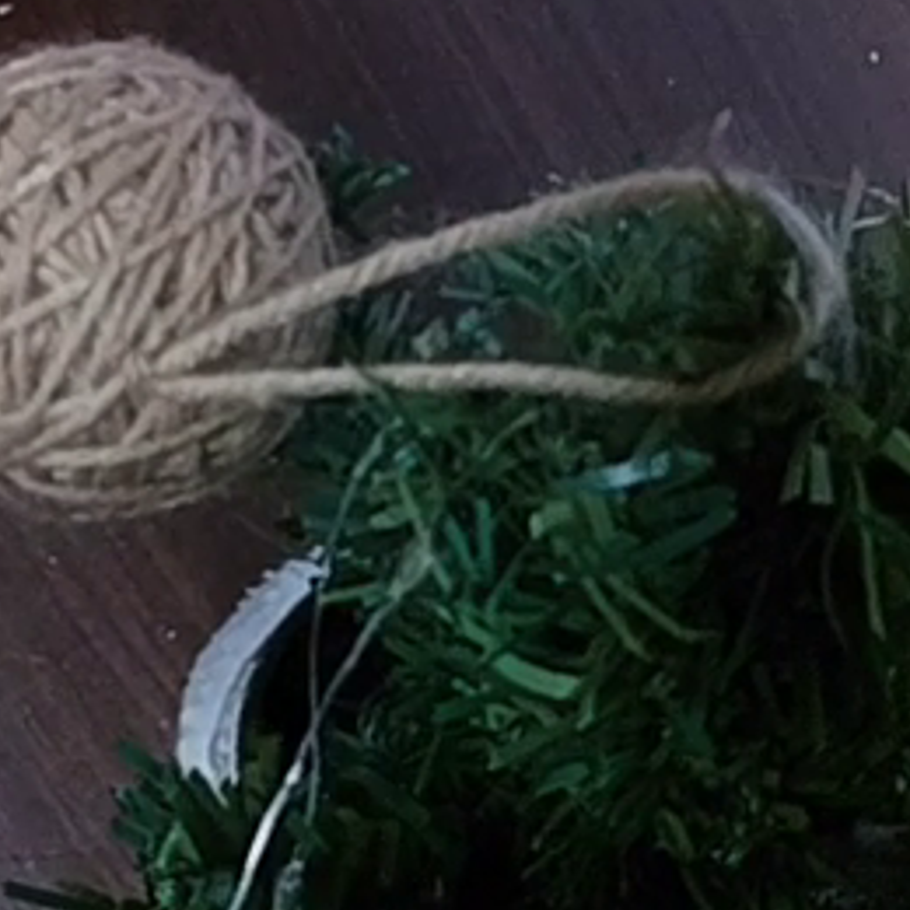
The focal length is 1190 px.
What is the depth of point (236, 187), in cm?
11.7
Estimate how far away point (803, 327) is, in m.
0.09
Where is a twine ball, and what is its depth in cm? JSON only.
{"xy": [99, 201], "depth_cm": 11.1}
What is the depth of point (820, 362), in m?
0.09
